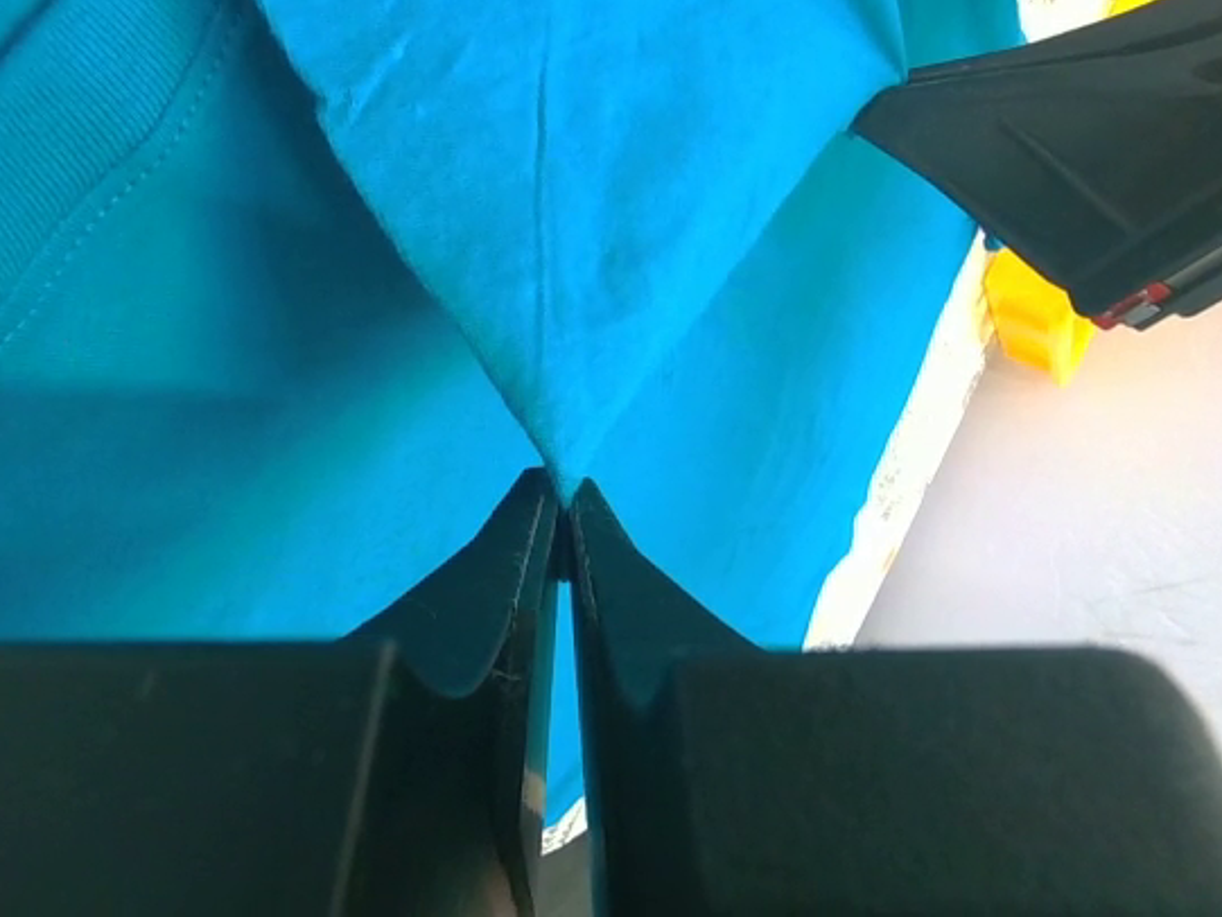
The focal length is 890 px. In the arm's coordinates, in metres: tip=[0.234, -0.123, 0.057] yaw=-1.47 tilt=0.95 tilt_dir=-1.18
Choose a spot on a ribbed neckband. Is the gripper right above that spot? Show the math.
Ribbed neckband: at (82, 86)
Where the gripper would land: (388, 400)
Error right in the image ≈ -0.038 m
Error up in the image ≈ 0.069 m
Image right, in the arm's axes = (cos(yaw), sin(yaw)) = (cos(-1.47), sin(-1.47)) = (0.101, -0.995)
Image up, in the arm's axes = (-sin(yaw), cos(yaw)) = (0.995, 0.101)
Move = error right × image right + error up × image up = -0.038 × (0.101, -0.995) + 0.069 × (0.995, 0.101) = (0.065, 0.045) m
Goal = tip + move = (0.234, -0.123) + (0.065, 0.045) = (0.299, -0.078) m
Distance to move = √(0.065² + 0.045²) = 0.079 m
Lined up (within 0.02 m)? 0.079 ≥ 0.02, so no
